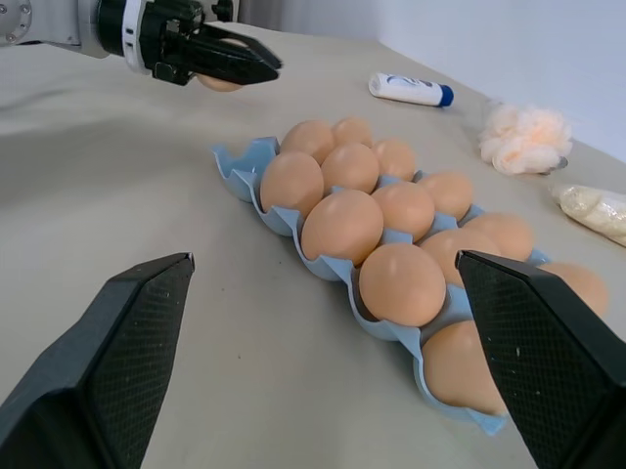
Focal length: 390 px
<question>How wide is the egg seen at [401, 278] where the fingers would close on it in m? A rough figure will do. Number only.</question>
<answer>0.04</answer>
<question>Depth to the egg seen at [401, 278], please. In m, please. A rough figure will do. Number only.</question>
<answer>0.19</answer>
